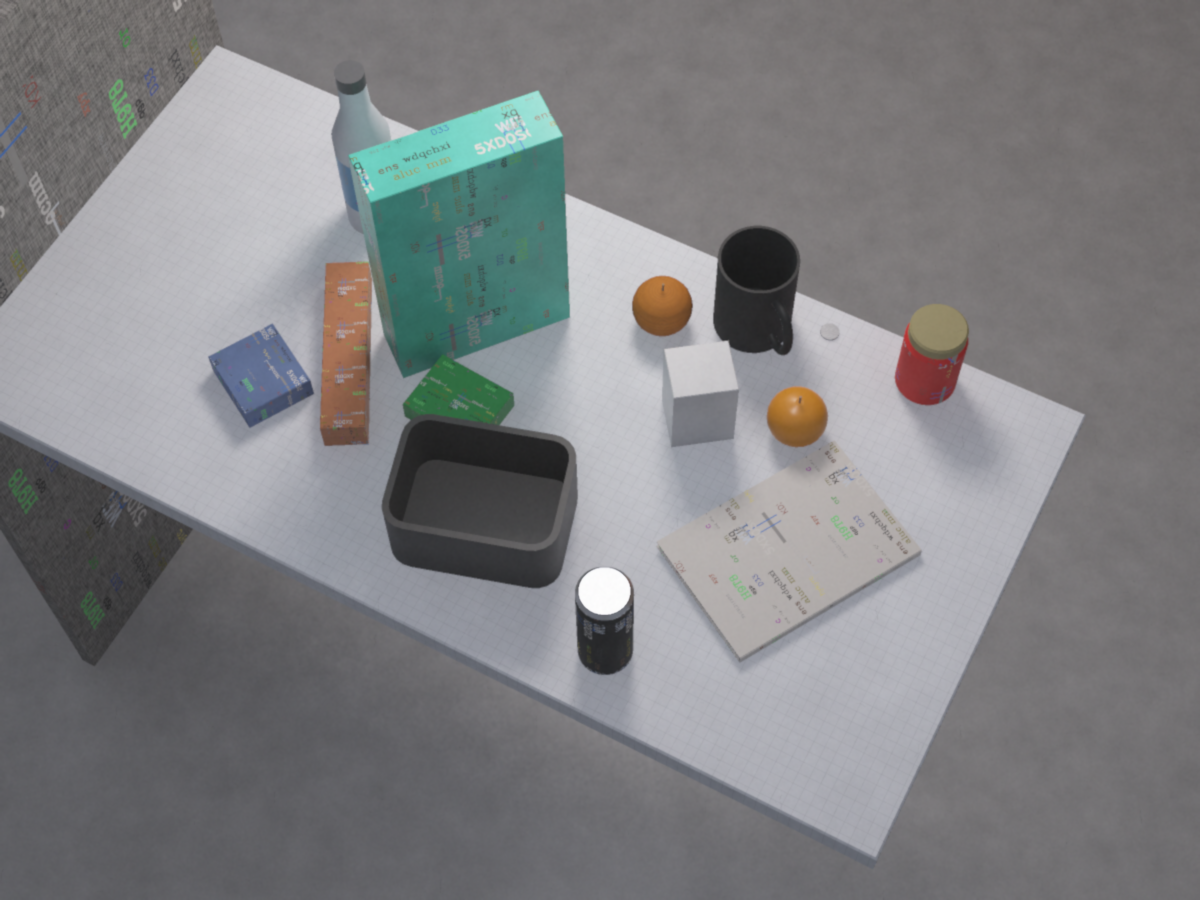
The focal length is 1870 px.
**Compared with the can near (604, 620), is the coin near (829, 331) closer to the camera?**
no

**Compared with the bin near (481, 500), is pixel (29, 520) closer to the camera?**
no

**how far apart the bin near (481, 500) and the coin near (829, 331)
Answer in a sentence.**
Taking depth into account, the bin near (481, 500) and the coin near (829, 331) are 0.41 metres apart.

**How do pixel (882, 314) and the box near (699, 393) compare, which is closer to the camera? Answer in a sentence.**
Looking at pixel (882, 314) and the box near (699, 393), the camera sits closer to the box near (699, 393).

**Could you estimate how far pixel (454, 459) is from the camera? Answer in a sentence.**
The range from the camera to pixel (454, 459) is 1.88 metres.

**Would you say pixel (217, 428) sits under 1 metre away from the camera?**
no

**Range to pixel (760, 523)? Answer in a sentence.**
From where the picture was taken, pixel (760, 523) is about 1.84 metres away.

